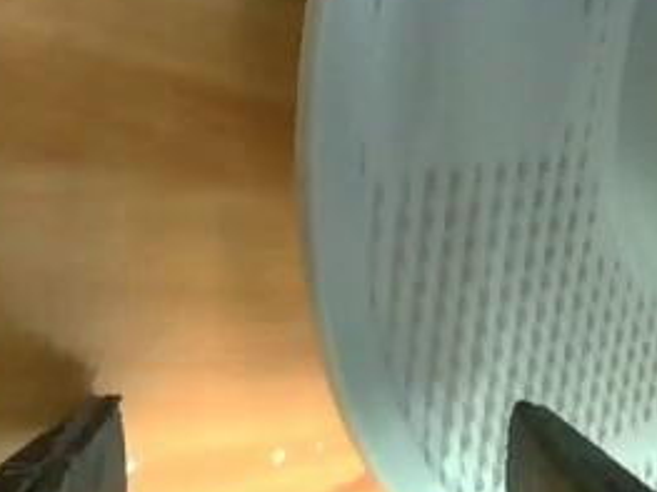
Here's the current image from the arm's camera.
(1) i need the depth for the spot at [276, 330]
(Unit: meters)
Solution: 0.171
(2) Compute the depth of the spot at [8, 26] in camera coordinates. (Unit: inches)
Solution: 4.4
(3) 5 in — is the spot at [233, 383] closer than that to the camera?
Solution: nope
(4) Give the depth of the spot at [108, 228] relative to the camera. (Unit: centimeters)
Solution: 13.6
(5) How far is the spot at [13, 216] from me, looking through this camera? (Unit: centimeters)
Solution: 12.5
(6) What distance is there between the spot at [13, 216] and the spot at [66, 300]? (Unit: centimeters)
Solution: 1.6
